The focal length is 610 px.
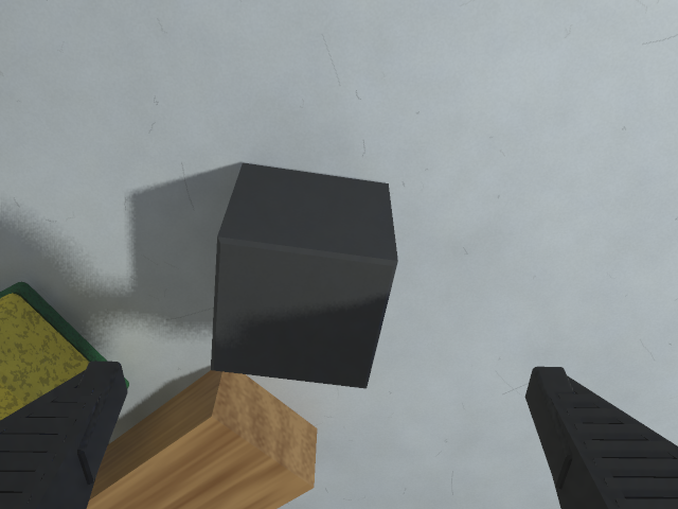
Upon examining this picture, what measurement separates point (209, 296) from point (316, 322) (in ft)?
0.23

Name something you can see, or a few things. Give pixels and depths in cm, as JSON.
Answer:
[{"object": "cube", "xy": [302, 276], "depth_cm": 16.1}, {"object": "block", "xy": [210, 452], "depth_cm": 22.7}]

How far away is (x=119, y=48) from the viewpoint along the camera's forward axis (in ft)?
0.58

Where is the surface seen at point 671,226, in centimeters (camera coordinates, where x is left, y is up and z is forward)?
(-11.2, 0.9, 20.6)

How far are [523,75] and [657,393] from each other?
15.0cm

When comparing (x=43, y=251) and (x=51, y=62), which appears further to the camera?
(x=43, y=251)

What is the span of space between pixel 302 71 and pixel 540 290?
0.376 ft

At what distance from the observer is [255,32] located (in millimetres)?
173

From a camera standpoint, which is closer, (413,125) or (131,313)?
(413,125)

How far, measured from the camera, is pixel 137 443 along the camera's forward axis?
248 mm

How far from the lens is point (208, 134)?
19.0cm

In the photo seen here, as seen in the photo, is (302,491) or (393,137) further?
(302,491)

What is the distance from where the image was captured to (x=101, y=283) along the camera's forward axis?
222 millimetres

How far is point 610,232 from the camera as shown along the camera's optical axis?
20.7 cm

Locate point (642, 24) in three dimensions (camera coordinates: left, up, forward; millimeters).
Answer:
(-85, 64, 170)

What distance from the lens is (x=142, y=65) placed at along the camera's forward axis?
0.18m

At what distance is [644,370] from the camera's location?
0.793ft

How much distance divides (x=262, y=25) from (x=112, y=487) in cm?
18.2
